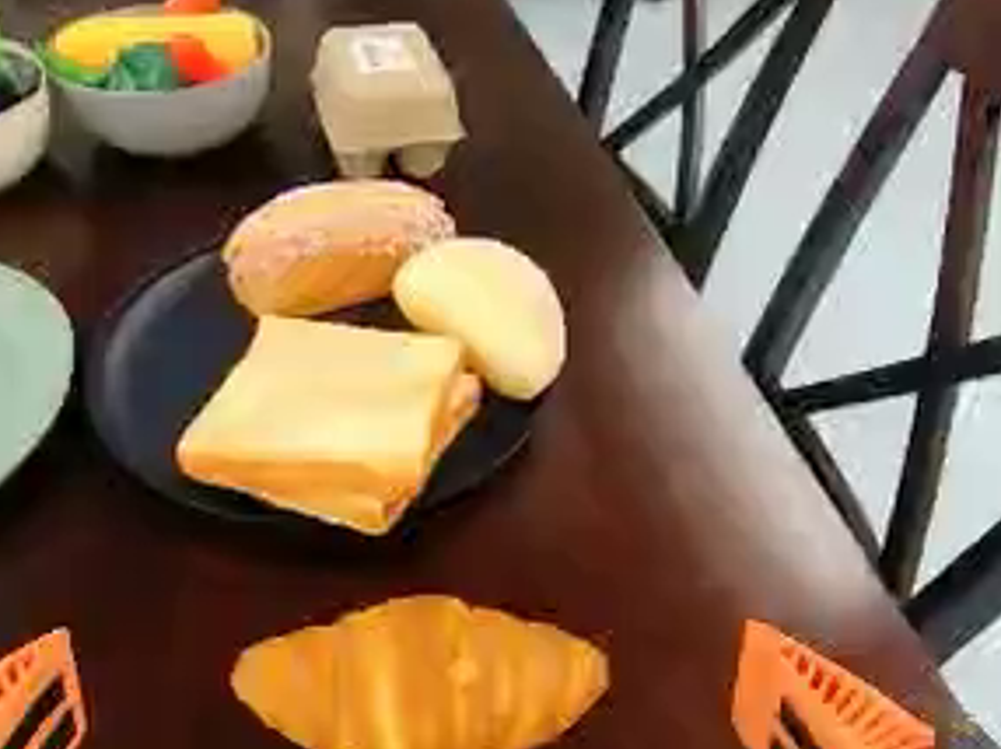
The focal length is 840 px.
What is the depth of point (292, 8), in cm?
84.8
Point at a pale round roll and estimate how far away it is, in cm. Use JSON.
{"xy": [495, 313], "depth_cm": 42.8}
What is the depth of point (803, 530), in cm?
39.9
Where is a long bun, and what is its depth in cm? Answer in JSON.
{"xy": [330, 243], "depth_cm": 46.7}
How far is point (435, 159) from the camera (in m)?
0.614
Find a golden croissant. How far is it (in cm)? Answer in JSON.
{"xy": [425, 687], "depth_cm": 29.7}
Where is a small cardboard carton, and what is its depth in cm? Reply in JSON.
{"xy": [390, 103], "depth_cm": 57.7}
